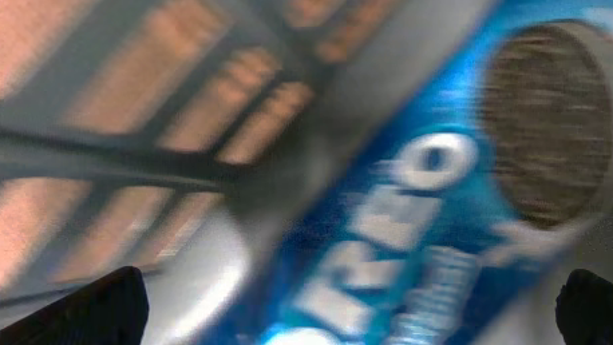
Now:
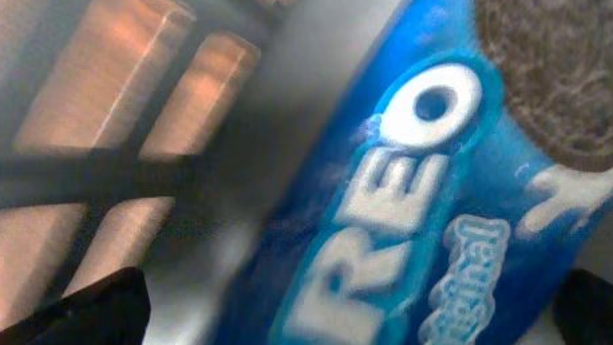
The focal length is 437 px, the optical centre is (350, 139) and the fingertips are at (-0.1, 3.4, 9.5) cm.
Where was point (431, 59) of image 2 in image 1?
[439, 126]
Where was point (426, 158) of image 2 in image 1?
[424, 198]
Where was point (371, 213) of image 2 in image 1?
[375, 232]
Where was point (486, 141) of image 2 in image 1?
[472, 193]
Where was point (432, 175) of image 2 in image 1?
[427, 212]
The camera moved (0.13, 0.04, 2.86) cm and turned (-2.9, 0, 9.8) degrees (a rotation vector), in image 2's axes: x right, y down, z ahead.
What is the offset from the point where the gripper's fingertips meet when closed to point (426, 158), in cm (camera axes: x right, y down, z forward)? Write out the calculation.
Same point in image 1: (424, 198)
Lens distortion: small
Without the rotation = (424, 198) rotated by (2.9, 0, -9.8) degrees = (431, 162)
Shift in x = 431 − 426 = 5 px, too small to triangulate
Depth ≈ 8.7 cm
Right of the camera = (x − centre x) × depth / focal length = (426 − 350) × 8.7 / 437 = 1.5 cm
Down from the camera = (y − centre y) × depth / focal length = (158 − 139) × 8.7 / 437 = 0.4 cm
From the fingertips = (right, down, depth) − fingertips = (1.5, 0.4, 8.7) − (-0.1, 3.4, 9.5) = (1.6, -3.0, -0.8) cm
Between the fingers? no
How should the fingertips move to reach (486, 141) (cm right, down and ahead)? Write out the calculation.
Same point in image 1: (472, 193)
Lens distortion: small
Without the rotation = (472, 193) rotated by (2.9, 0, -9.8) degrees = (477, 149)
Shift in x = 477 − 486 = -9 px, too small to triangulate
Depth ≈ 8.6 cm
Right of the camera = (x − centre x) × depth / focal length = (486 − 350) × 8.6 / 437 = 2.7 cm
Down from the camera = (y − centre y) × depth / focal length = (141 − 139) × 8.6 / 437 = 0.0 cm
From the fingertips = (right, down, depth) − fingertips = (2.7, 0.0, 8.6) − (-0.1, 3.4, 9.5) = (2.8, -3.4, -0.9) cm
Between the fingers? no
